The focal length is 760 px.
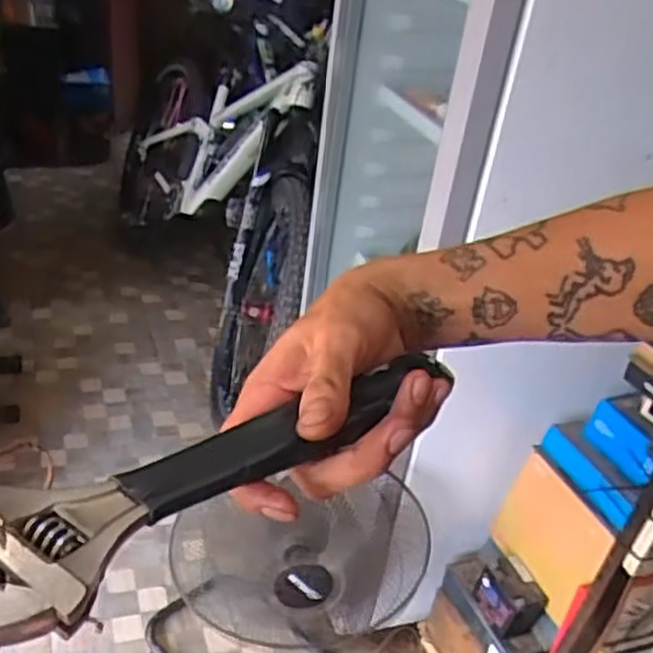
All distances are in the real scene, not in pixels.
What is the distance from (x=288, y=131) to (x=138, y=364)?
0.859 metres

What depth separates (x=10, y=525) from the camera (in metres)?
0.272

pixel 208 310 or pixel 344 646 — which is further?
pixel 208 310

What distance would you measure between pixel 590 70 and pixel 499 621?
0.965 m

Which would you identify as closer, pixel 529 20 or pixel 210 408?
pixel 529 20

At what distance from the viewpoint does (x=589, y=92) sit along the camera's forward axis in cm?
126.7

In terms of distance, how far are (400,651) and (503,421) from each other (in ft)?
2.123

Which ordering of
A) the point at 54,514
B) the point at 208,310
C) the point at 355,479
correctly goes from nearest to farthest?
1. the point at 54,514
2. the point at 355,479
3. the point at 208,310

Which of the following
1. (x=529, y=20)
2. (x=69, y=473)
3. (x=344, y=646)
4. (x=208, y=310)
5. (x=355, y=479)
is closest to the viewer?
(x=355, y=479)

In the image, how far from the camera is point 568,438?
134.8 cm

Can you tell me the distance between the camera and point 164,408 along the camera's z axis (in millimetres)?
2280

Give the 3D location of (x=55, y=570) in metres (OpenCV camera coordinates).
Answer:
(-0.099, 0.089, 0.261)

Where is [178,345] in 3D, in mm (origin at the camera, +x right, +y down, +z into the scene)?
(-515, 73, 2589)

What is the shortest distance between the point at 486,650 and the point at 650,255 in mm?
1229

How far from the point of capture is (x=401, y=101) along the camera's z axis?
130.4 centimetres

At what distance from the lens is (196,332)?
2.660 m

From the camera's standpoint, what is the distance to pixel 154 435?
2111mm

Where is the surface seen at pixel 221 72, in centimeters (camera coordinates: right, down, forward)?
(-34.7, -80.0, 253.9)

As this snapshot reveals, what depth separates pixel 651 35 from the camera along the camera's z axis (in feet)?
4.011

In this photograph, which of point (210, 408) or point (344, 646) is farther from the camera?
point (210, 408)

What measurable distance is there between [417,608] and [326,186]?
3.156 ft

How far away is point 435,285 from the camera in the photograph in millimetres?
442

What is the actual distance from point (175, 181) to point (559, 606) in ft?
6.397
